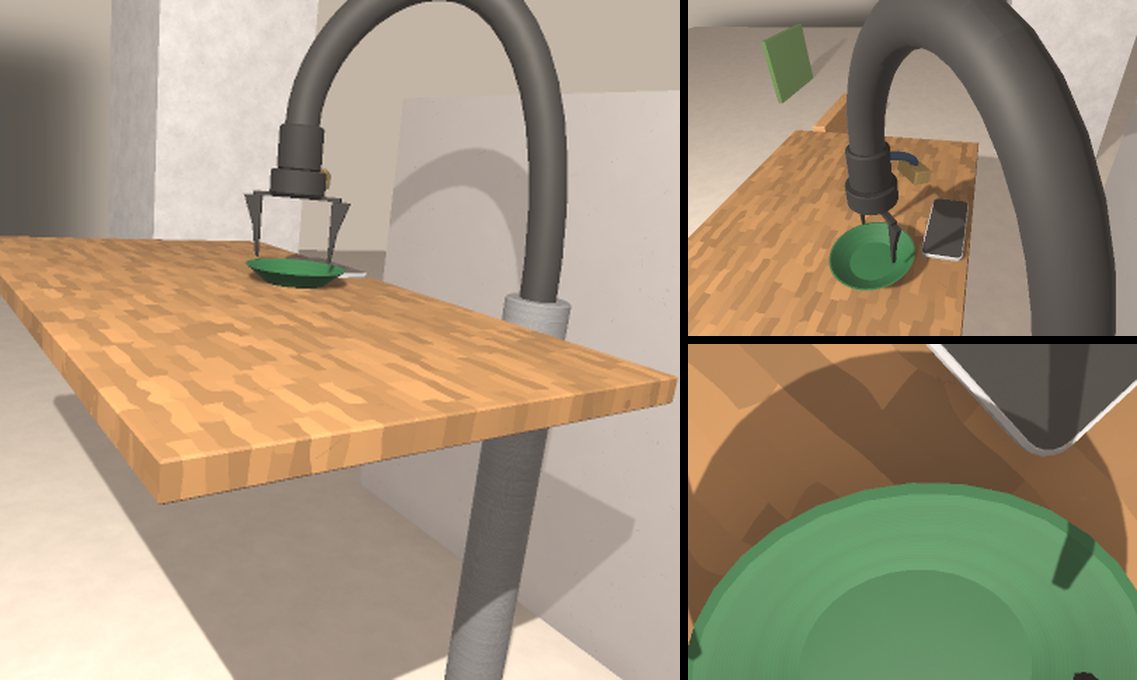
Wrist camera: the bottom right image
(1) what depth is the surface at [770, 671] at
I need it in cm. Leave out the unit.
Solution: 14.1
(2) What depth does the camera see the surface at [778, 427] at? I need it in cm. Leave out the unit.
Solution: 13.0
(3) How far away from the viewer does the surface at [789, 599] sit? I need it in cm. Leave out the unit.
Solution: 13.2
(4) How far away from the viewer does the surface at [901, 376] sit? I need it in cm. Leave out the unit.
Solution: 13.0
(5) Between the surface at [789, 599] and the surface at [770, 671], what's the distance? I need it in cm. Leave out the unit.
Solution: 2.9
